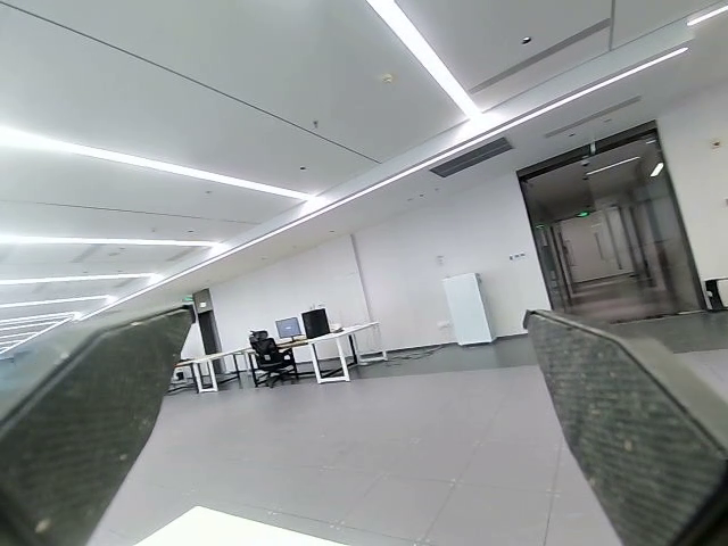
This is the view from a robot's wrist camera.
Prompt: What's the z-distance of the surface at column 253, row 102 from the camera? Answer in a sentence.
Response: I'd say 95 in.

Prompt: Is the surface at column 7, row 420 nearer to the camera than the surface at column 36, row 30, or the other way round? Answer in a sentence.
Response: The surface at column 7, row 420 is in front.

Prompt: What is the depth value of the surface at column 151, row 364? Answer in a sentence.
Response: It's roughly 3 in from the lens.

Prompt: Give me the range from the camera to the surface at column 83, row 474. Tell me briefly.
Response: Close to 2 in.

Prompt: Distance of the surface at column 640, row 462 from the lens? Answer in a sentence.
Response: It's roughly 2 in from the lens.

